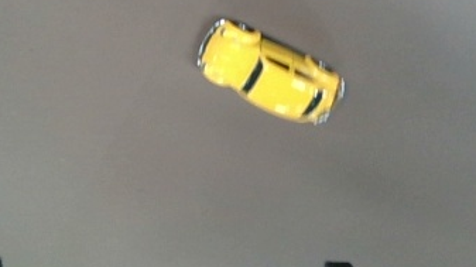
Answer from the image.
the car, width
Answer:
About 5.0cm, judging by the image.
How long is the car physically?
Answer:
Somewhere around 11.1cm.
